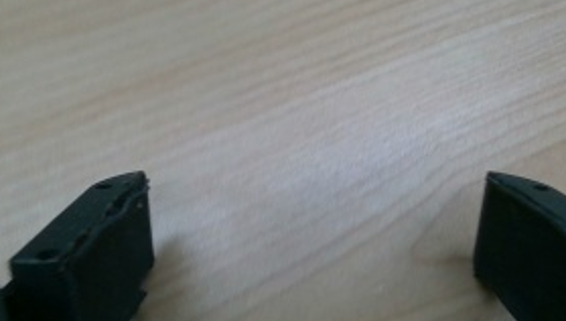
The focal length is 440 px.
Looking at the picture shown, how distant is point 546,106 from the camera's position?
0.422ft

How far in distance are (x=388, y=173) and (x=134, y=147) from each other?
0.226 feet

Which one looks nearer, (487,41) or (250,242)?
(250,242)

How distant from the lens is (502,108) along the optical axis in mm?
128

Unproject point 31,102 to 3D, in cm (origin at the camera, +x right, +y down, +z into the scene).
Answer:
(-7.4, -1.7, 12.7)

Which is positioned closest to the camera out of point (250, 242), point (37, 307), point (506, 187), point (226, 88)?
point (37, 307)

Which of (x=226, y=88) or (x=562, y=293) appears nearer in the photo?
(x=562, y=293)

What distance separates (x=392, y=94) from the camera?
0.13 metres

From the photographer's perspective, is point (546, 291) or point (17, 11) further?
point (17, 11)

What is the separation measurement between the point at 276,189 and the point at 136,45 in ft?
0.22

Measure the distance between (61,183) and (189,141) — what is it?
3.5 cm

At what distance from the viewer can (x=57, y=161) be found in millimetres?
117

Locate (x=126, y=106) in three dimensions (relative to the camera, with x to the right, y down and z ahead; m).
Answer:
(-0.046, -0.016, 0.126)

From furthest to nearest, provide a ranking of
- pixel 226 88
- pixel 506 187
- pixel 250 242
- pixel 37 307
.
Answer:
1. pixel 226 88
2. pixel 250 242
3. pixel 506 187
4. pixel 37 307

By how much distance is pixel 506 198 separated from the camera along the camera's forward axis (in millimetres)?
82

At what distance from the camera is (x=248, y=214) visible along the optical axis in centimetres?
11.0

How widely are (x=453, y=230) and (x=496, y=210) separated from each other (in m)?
0.03

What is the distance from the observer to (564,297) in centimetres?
6.8

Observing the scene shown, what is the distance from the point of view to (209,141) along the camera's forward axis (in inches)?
4.76

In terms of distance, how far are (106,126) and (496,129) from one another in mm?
109

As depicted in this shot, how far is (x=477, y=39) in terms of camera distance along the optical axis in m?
0.14

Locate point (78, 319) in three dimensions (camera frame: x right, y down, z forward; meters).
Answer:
(-0.030, 0.024, 0.063)

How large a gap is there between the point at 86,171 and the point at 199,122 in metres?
0.03
